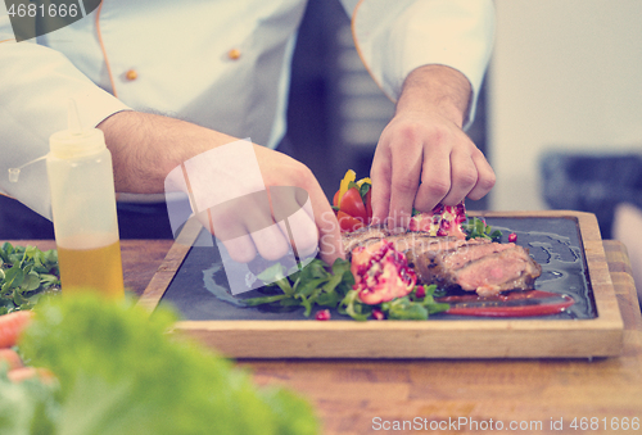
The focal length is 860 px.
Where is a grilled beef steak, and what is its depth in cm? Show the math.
Location: (456, 261)
Edge pixels: (343, 235), (536, 276)
Size in pixels = sqrt((536 - 343)^2 + (276 - 235)^2) = 197 px
True size: about 17.5 cm
Depth = focal length * true size / size in pixels = 860 * 17.5 / 197 = 76.4 cm
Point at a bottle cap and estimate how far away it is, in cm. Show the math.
Location: (76, 137)
Edge pixels: (49, 141), (103, 135)
Size in pixels = sqrt((103 - 49)^2 + (141 - 135)^2) = 54 px
True size: about 4.0 cm
Depth = focal length * true size / size in pixels = 860 * 4.0 / 54 = 63.7 cm
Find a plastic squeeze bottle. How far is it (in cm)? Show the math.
Location: (85, 211)
Edge pixels: (69, 100), (95, 290)
Size in pixels = sqrt((95 - 69)^2 + (290 - 100)^2) = 192 px
True size: about 14.5 cm
Depth = focal length * true size / size in pixels = 860 * 14.5 / 192 = 64.9 cm
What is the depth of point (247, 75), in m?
1.007
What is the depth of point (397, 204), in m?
0.827
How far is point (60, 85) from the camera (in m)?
0.832
